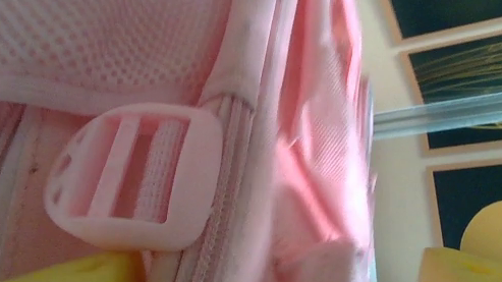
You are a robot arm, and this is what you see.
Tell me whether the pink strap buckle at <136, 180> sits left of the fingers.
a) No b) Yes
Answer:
b)
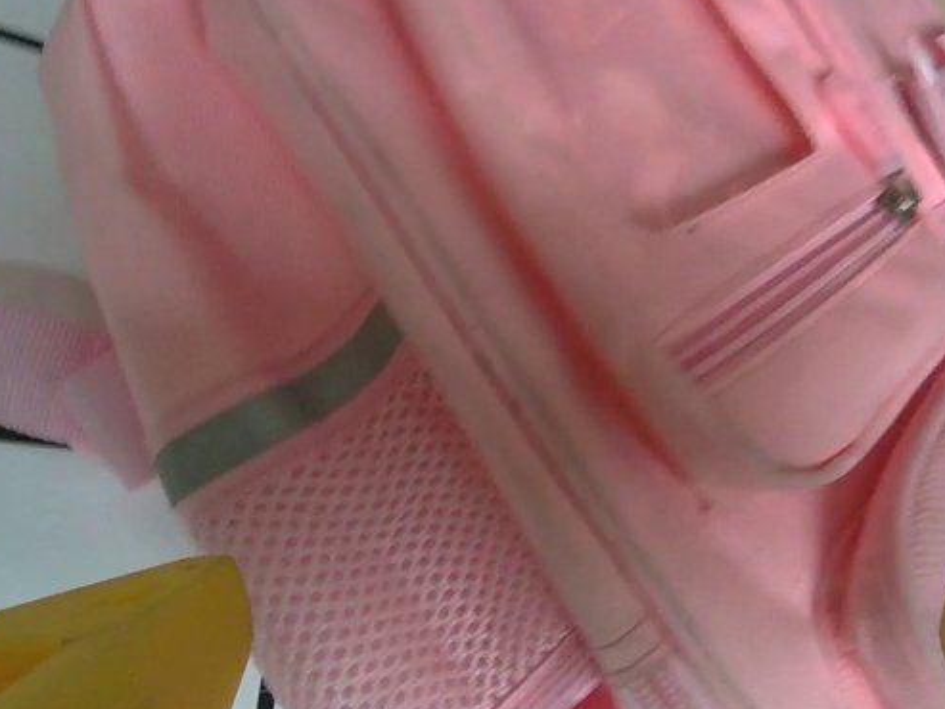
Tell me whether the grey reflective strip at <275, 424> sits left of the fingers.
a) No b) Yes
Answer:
b)
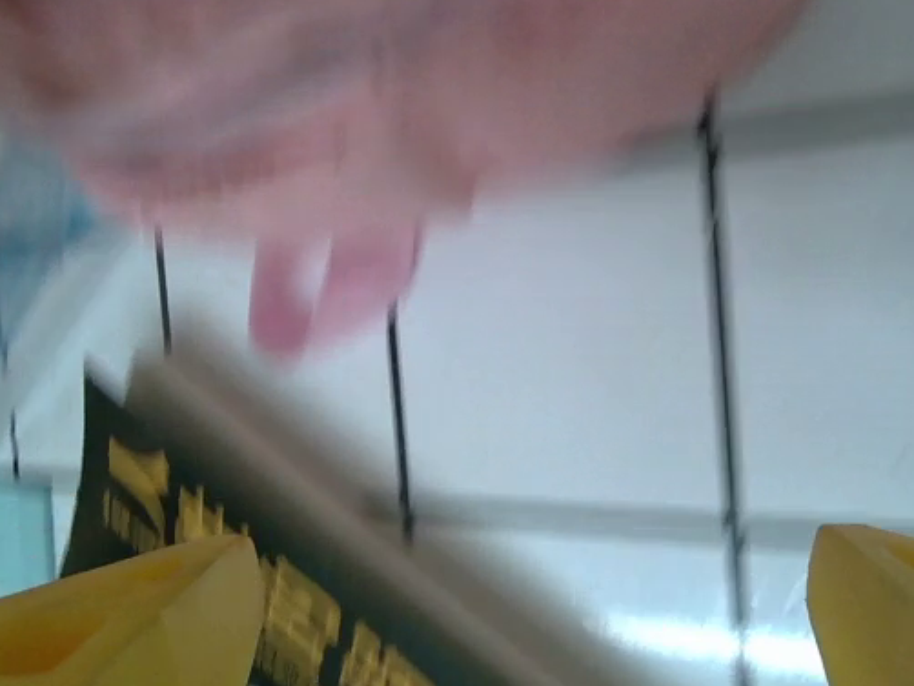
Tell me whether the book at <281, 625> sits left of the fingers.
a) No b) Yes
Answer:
b)
